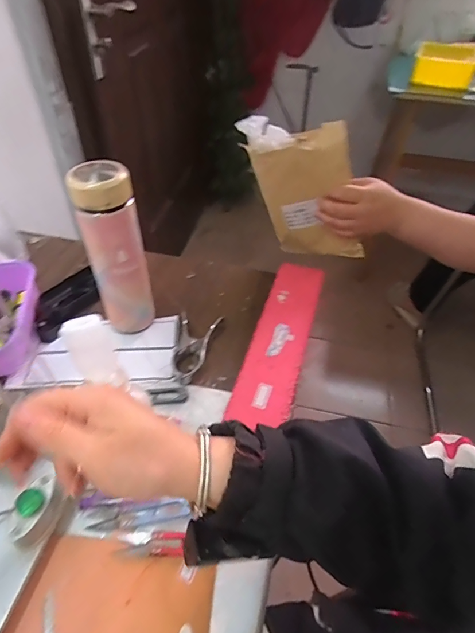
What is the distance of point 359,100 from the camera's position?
1.590 metres

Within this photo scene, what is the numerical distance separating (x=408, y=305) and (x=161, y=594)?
136.7cm

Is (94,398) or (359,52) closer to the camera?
(94,398)

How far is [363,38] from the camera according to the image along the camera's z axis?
137.5 cm

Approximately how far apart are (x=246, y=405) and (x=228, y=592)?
18.2cm

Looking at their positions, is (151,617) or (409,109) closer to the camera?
(151,617)

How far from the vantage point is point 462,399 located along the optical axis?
134.3 centimetres

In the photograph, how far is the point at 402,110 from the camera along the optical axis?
1214mm

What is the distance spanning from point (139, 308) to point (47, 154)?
0.526 metres

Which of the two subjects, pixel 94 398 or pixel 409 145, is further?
pixel 409 145

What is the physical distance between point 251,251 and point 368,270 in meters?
0.596

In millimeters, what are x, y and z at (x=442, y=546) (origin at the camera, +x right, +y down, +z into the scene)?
(132, 148, 253)

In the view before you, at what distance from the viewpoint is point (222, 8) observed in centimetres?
146.4

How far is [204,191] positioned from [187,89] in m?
0.454

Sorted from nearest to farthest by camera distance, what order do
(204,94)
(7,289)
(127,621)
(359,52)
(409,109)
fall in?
(127,621)
(7,289)
(409,109)
(359,52)
(204,94)

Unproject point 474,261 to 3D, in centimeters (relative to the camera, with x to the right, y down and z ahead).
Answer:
(36.9, -8.5, 61.4)

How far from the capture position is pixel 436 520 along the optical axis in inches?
10.14

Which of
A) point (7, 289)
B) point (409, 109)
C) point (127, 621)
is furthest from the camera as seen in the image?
point (409, 109)

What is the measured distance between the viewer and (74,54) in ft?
2.762

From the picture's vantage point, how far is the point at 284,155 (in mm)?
568

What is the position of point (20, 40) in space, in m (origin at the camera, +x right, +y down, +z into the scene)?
(-0.400, -0.510, 0.729)

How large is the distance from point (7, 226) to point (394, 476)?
62.5cm

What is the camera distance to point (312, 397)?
5.649 ft
